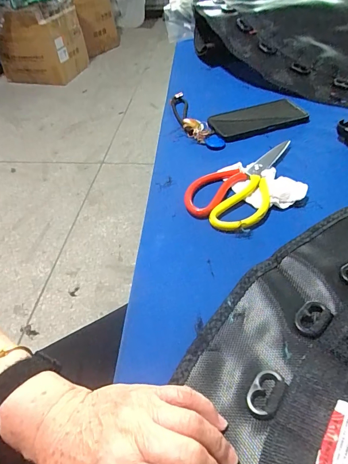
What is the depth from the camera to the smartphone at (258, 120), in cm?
60.0
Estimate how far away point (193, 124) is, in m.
0.60
